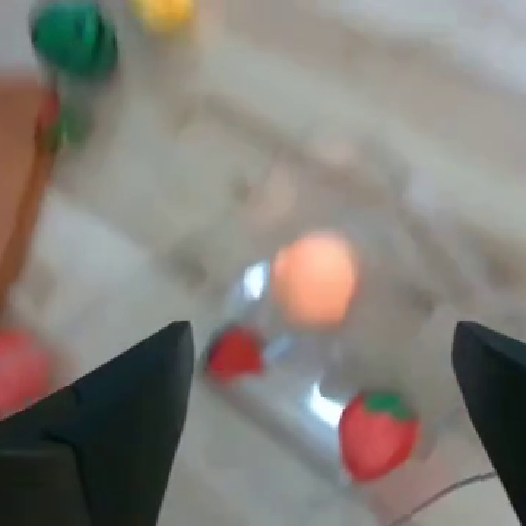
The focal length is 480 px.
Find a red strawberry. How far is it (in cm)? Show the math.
Location: (379, 425)
Edge pixels: (342, 454), (408, 411)
Apparent size = √((408 - 342)² + (454 - 411)²) = 79 px
Actual size ≈ 4.3 cm
Distance from the camera = focal length × actual size / apparent size = 480 × 4.3 / 79 = 26.1 cm
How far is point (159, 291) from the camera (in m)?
0.34
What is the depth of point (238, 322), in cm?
32.6
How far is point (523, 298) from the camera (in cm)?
28.8
